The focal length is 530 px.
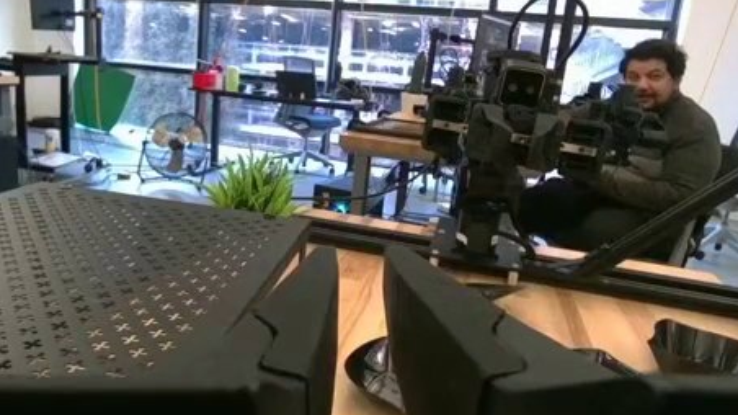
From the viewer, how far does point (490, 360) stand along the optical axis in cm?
6.5

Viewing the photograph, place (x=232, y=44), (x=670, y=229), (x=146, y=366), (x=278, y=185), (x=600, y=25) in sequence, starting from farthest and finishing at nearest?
(x=232, y=44), (x=600, y=25), (x=670, y=229), (x=278, y=185), (x=146, y=366)

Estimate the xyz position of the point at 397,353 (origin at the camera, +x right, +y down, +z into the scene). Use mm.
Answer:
(5, 26, 97)

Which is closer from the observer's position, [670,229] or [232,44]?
[670,229]

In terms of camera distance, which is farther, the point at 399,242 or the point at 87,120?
the point at 87,120

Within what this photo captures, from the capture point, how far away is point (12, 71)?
340.1 centimetres

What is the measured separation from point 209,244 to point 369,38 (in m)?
4.64

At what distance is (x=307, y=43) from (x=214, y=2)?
98.3 cm

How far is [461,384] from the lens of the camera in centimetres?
6.8

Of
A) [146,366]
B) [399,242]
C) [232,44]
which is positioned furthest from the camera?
[232,44]

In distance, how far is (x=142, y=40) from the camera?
4.86m

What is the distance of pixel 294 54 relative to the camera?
15.747 feet

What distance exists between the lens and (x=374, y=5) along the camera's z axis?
15.212ft

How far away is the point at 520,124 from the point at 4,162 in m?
3.56

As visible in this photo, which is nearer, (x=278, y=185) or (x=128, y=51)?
(x=278, y=185)

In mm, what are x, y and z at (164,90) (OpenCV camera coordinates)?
(-1985, -1128, 4891)

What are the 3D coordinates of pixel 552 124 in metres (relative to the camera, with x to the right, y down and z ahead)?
(0.188, -0.086, 0.564)

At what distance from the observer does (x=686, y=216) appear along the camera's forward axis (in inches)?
27.86

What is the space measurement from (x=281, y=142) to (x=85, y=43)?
6.531ft

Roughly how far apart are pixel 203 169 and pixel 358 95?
1.49 metres

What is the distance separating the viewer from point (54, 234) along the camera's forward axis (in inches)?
12.03

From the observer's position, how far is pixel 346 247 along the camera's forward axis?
2.654 feet

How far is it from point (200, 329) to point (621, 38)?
489.1 centimetres
